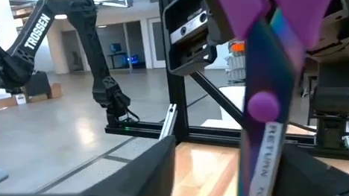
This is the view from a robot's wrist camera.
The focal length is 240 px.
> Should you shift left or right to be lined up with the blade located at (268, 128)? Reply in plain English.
The lateral correction needed for the blade located at (268, 128) is to the right.
